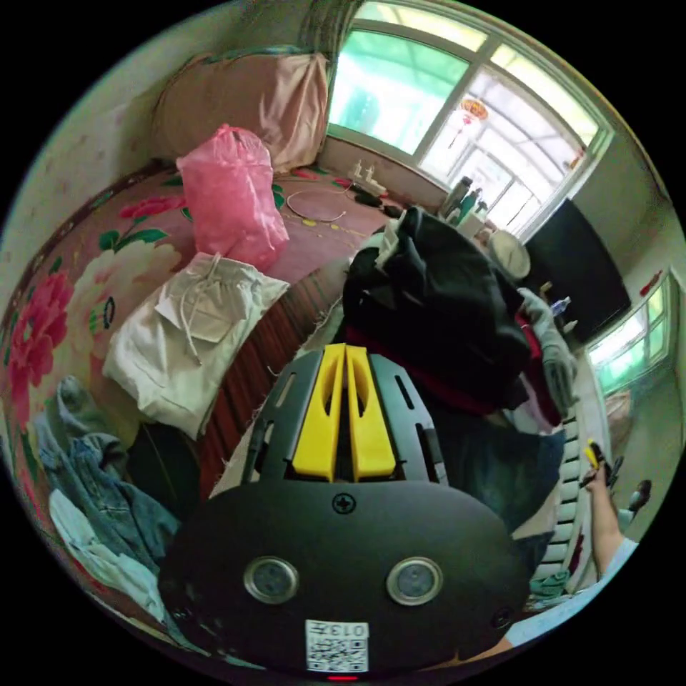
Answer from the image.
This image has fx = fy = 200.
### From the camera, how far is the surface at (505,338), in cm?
26.9 cm

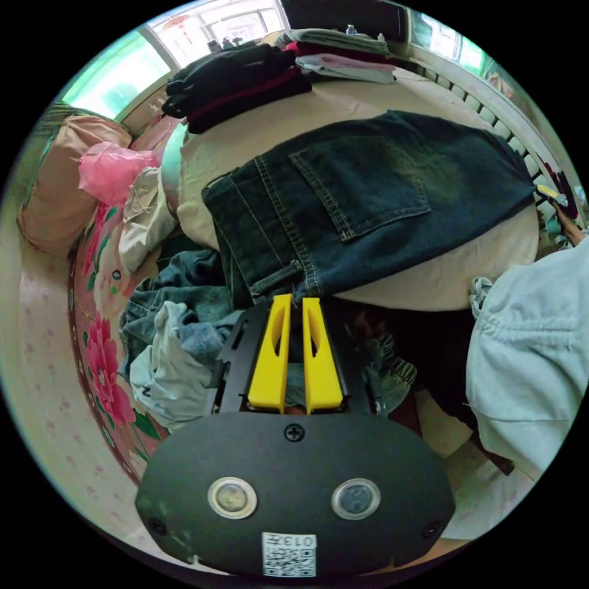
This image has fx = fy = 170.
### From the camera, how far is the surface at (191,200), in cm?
30.6 cm

